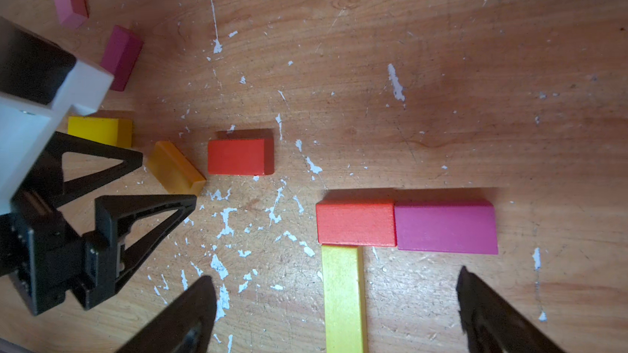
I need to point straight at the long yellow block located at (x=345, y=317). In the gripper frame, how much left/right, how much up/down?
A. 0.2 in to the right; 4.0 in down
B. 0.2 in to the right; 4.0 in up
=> A
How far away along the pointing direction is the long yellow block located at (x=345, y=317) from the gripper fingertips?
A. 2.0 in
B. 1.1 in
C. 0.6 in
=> A
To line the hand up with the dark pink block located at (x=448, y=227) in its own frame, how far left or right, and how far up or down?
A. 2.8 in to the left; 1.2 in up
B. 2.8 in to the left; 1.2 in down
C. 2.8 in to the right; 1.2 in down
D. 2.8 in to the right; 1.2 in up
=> C
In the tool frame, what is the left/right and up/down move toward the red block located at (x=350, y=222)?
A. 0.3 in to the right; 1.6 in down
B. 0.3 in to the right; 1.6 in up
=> A
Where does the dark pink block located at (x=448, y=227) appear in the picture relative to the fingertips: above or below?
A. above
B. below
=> A
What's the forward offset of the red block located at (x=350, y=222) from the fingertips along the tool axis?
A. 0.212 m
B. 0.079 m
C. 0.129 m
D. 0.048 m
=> B
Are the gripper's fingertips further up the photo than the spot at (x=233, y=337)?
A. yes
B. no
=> A
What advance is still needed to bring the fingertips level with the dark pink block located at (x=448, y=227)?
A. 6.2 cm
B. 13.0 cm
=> A
